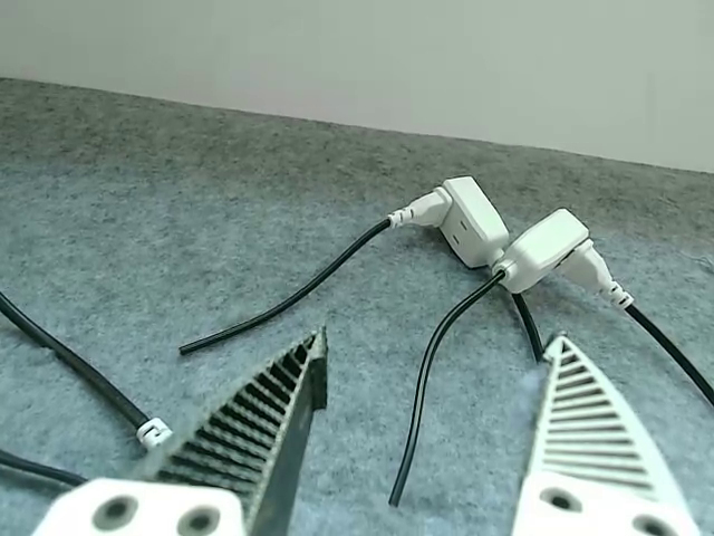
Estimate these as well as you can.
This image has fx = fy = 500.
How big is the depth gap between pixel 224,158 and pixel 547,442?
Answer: About 23.7 cm.
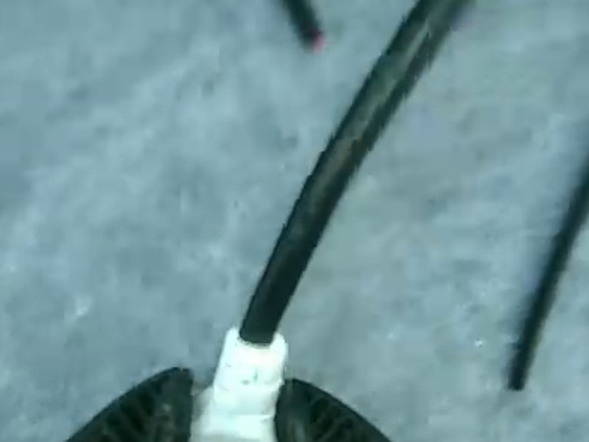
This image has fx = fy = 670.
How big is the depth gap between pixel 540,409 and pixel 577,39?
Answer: About 2.8 cm.
